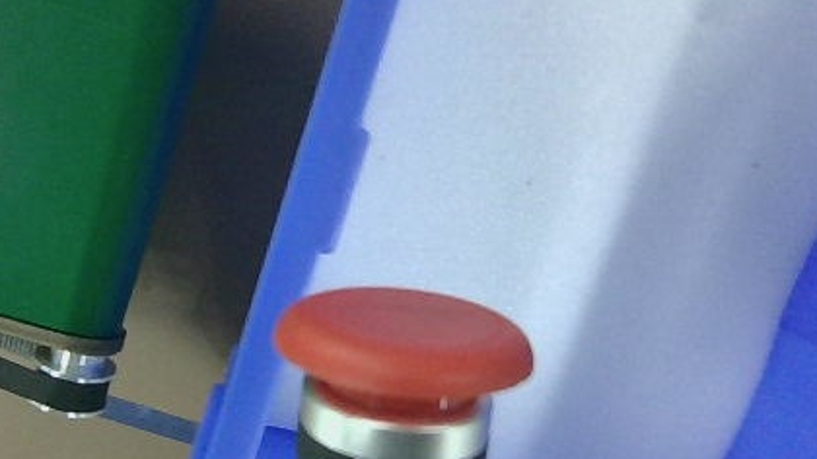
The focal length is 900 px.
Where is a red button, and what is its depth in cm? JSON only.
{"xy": [401, 345], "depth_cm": 13.6}
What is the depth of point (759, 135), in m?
0.311
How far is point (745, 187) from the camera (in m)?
0.315
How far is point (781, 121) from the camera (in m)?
0.310
